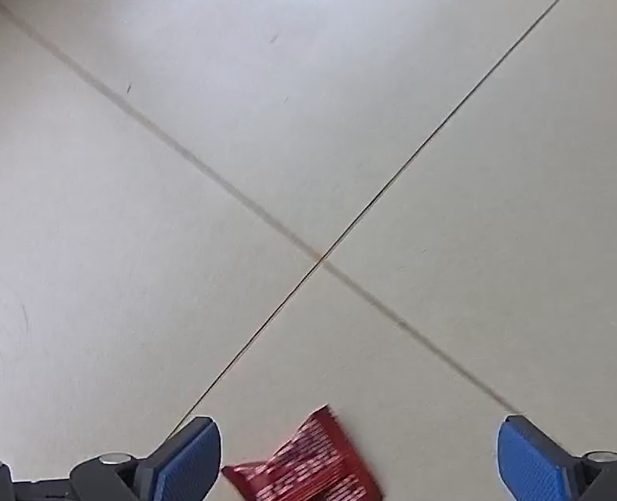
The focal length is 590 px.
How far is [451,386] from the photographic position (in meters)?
0.280

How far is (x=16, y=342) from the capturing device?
304 mm

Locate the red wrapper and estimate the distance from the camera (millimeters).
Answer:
(304,491), 264 millimeters

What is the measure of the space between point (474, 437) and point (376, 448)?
0.049 metres

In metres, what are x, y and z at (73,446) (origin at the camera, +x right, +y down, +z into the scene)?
(-0.127, 0.102, 0.281)

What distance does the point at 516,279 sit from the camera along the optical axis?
0.294 metres

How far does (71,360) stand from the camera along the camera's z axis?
29.7 cm

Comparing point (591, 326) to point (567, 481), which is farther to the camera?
point (591, 326)

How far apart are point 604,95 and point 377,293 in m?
0.194

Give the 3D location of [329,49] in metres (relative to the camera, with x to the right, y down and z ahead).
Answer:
(0.011, -0.126, 0.351)

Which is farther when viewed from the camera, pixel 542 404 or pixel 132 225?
pixel 132 225

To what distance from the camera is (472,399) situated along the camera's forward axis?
0.276 meters

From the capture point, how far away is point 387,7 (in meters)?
0.359

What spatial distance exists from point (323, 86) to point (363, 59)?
32 millimetres

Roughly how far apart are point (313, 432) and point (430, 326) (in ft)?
0.262

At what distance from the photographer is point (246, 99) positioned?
0.343 metres

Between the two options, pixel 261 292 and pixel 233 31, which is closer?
pixel 261 292

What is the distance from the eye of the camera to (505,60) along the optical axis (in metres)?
0.338
